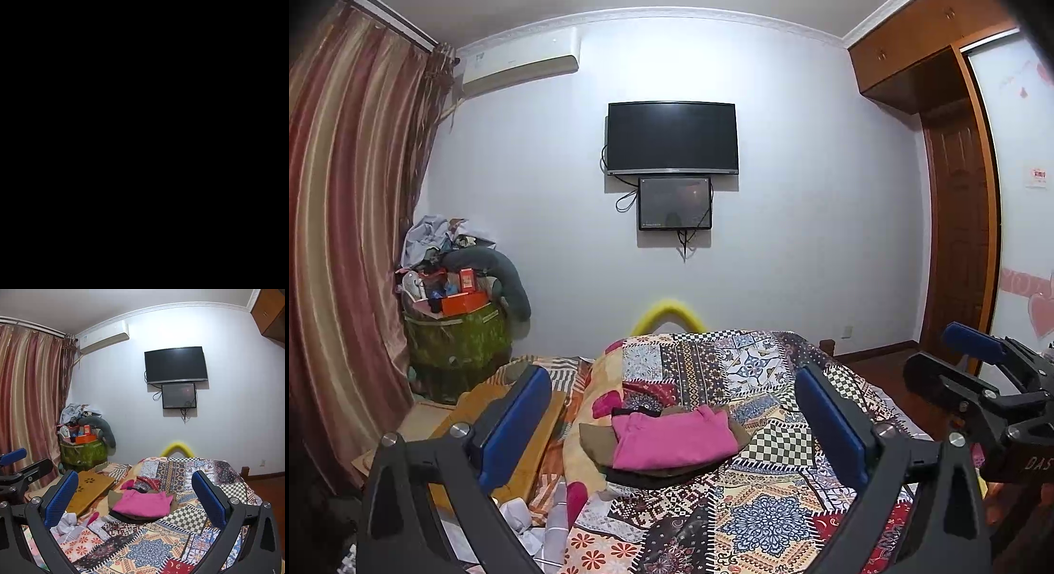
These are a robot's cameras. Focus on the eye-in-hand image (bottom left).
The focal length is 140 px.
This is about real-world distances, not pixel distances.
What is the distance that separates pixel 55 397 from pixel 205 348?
2.19 m

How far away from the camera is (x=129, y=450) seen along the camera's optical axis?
1866 millimetres

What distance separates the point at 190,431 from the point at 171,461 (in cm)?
75.7

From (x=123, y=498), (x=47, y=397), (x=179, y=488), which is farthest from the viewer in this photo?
(x=47, y=397)

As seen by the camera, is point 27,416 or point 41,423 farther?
point 41,423

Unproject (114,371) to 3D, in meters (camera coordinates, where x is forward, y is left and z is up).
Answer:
(1.763, 0.392, 0.856)

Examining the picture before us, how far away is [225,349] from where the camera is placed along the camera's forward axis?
1.22 metres

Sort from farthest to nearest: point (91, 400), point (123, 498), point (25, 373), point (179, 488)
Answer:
point (91, 400)
point (25, 373)
point (179, 488)
point (123, 498)

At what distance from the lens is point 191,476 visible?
2.630 feet

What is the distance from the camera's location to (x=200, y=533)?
1.172ft

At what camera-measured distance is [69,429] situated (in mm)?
1801

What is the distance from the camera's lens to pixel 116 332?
4.938 feet

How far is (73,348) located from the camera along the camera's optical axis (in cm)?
181.2

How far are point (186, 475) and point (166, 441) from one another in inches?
34.94

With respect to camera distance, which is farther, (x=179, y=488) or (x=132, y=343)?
(x=132, y=343)

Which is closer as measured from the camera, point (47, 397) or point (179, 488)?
point (179, 488)

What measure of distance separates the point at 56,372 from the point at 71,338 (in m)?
0.73

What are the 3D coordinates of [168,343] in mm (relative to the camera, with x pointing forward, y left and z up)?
(1453, -351, 1117)

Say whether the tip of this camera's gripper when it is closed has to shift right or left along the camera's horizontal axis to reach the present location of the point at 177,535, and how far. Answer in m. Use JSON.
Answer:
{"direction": "right", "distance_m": 0.138}

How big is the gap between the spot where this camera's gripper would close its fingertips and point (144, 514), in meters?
0.48

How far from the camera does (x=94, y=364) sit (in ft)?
6.09

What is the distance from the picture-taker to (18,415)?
1088 millimetres

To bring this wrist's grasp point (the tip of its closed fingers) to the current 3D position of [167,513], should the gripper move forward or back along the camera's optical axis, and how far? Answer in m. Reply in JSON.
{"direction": "forward", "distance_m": 0.352}

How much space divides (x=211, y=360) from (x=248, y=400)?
2.152ft

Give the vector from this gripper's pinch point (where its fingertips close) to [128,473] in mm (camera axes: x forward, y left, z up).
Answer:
(848, 93, -274)

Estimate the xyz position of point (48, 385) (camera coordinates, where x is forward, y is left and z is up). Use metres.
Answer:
(1.565, 1.374, 0.692)

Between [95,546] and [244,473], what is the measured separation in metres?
1.12
